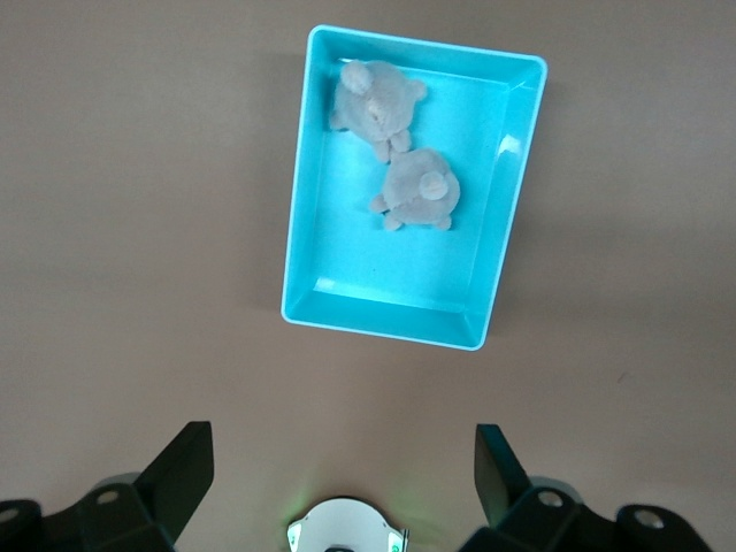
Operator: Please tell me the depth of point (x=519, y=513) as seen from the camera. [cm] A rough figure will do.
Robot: 10 centimetres
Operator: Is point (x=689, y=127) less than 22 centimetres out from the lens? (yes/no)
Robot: no
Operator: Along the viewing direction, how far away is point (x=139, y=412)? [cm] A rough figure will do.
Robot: 69 centimetres
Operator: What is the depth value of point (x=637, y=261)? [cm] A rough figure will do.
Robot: 59 centimetres
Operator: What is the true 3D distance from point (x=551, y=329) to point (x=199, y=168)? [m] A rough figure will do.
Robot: 0.52 metres
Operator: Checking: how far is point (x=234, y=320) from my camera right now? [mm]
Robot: 639 millimetres
